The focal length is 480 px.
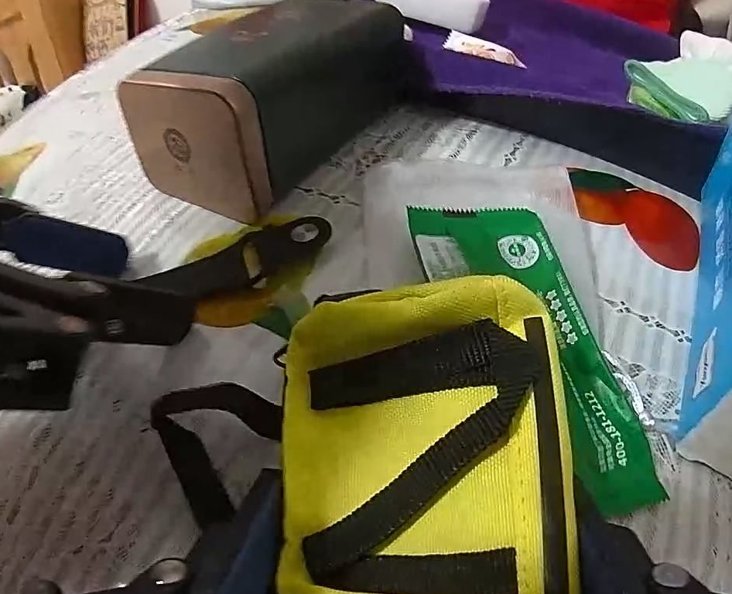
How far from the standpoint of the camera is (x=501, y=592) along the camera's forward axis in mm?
79

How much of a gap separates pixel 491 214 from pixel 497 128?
85 mm

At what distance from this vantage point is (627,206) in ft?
0.652

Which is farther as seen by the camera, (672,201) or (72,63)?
(72,63)

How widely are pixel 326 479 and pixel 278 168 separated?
127 millimetres

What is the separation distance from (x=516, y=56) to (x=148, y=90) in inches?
10.02

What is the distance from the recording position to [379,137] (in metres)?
0.234

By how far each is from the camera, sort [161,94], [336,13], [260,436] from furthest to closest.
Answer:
[336,13] > [161,94] > [260,436]

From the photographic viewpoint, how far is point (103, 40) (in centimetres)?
69.7

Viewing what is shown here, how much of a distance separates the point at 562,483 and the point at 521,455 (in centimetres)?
1.1

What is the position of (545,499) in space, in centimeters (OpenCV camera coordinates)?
(3.6, 4.1, 8.5)

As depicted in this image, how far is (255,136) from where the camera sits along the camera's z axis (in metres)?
0.167

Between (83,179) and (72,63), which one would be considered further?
(72,63)

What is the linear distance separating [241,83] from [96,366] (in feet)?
0.370

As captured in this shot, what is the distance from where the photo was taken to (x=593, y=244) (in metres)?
0.183

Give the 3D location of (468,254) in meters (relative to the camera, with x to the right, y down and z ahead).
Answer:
(0.037, -0.016, 0.168)

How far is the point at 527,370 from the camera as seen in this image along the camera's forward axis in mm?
101

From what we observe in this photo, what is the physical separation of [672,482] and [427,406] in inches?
3.33

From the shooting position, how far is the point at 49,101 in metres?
0.333

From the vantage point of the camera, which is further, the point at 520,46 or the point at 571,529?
the point at 520,46

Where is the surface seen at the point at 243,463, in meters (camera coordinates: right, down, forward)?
(-0.037, 0.047, 0.129)

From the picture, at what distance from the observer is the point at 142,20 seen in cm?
68.8

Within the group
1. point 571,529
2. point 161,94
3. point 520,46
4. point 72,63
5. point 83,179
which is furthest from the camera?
point 72,63
